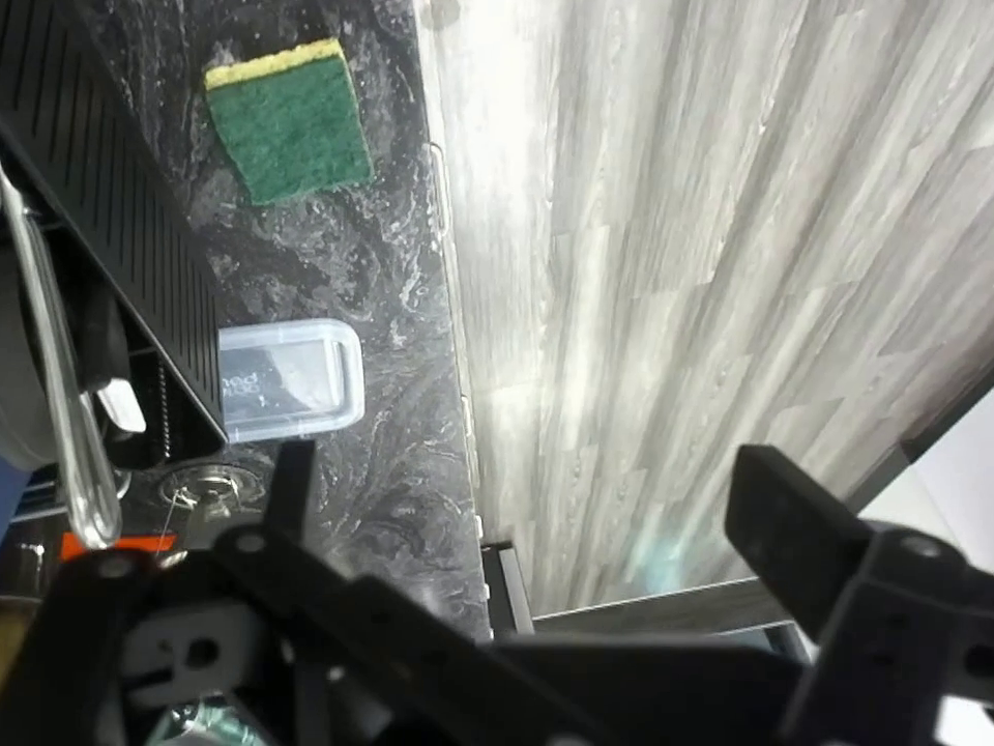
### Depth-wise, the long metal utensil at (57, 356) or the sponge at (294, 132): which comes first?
The long metal utensil.

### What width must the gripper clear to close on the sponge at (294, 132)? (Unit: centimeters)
7.4 centimeters.

